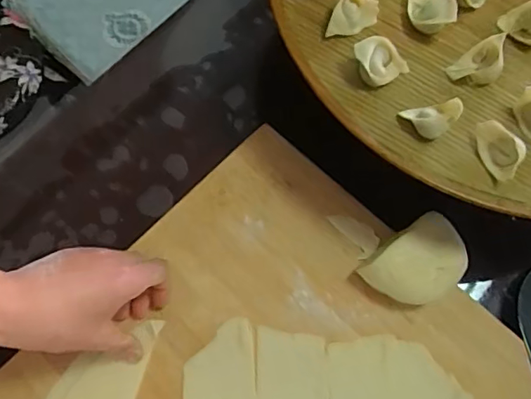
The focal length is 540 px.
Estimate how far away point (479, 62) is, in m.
0.412
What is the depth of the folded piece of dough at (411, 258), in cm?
46.5
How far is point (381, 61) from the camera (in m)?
0.412
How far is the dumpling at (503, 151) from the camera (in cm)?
40.3
